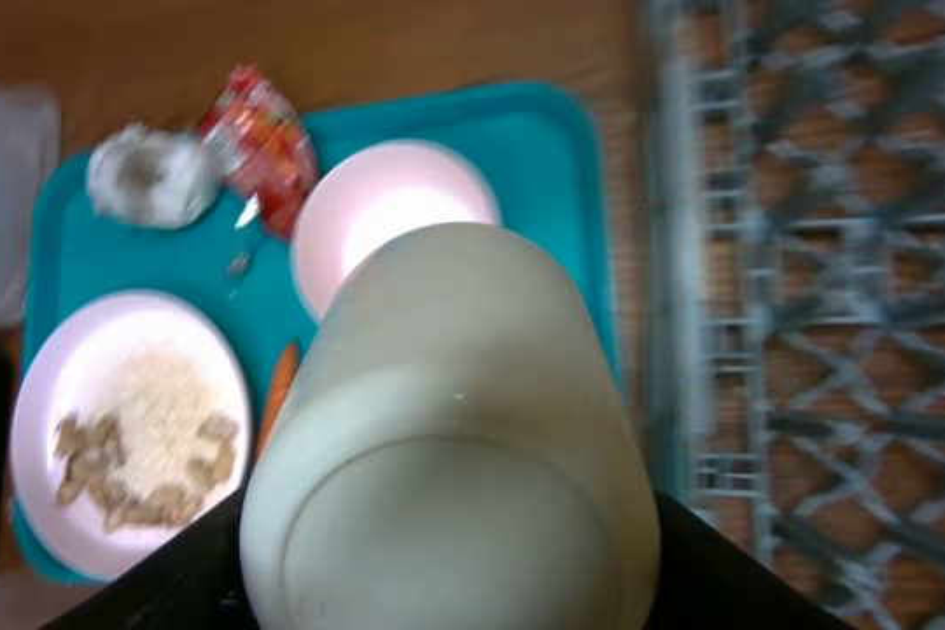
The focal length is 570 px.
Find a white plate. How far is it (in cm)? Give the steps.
Pixel: (405, 186)
Opposite edges: (292, 260), (471, 164)
Size in the image = √((471 - 292)² + (260 - 164)²) = 203 px
Physical size ≈ 11.6 cm
Distance from the camera = focal length × physical size / size in the image = 570 × 11.6 / 203 = 32.6 cm
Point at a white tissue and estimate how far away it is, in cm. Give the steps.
Pixel: (151, 172)
Opposite edges: (144, 224), (163, 132)
Size in the image = √((163 - 144)² + (224 - 132)²) = 94 px
Physical size ≈ 6.3 cm
Distance from the camera = focal length × physical size / size in the image = 570 × 6.3 / 94 = 38.2 cm
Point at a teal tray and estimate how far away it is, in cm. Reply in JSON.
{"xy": [513, 125], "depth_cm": 36.2}
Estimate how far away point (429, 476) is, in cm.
7.3
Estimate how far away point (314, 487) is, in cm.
7.4
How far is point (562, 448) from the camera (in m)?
0.073
